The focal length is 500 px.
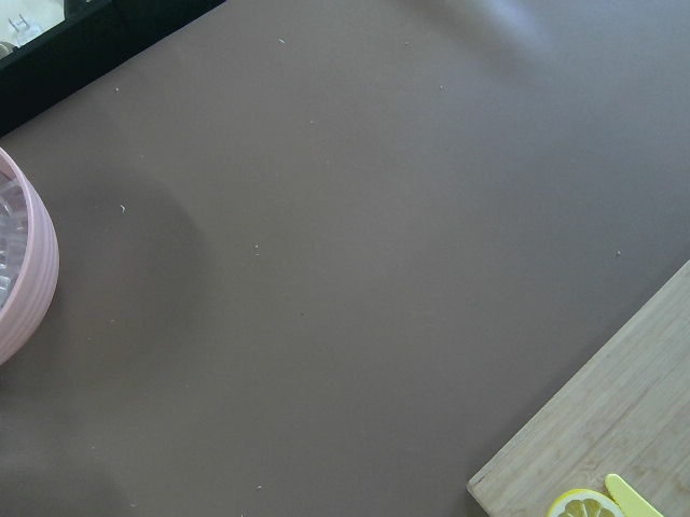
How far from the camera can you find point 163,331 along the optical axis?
15.59 inches

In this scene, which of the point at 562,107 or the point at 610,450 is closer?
the point at 610,450

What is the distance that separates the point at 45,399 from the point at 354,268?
0.843 ft

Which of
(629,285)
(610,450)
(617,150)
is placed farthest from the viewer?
(617,150)

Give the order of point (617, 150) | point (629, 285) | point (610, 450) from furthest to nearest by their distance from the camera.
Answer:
point (617, 150) → point (629, 285) → point (610, 450)

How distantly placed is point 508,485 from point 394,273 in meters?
0.17

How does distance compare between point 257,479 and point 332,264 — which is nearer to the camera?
point 257,479

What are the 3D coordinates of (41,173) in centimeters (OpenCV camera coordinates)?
(-26.9, -7.8, 44.3)

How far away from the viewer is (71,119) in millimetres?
459

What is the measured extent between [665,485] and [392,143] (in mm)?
330

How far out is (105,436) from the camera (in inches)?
14.62

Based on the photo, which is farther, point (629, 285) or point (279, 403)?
point (629, 285)

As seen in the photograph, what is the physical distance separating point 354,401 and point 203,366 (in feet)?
0.39

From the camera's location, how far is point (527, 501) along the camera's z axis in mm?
337

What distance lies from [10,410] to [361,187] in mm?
326

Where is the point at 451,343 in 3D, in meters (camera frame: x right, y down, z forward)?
(0.082, 0.063, 0.389)

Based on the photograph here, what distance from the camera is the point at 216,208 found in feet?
1.40

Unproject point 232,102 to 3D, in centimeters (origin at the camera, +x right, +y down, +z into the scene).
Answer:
(-10.4, -14.6, 46.1)

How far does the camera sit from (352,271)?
0.41 metres

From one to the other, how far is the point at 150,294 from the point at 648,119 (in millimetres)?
459

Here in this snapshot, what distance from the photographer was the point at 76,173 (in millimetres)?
442

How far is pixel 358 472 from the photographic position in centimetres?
36.1

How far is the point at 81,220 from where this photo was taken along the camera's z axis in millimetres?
427
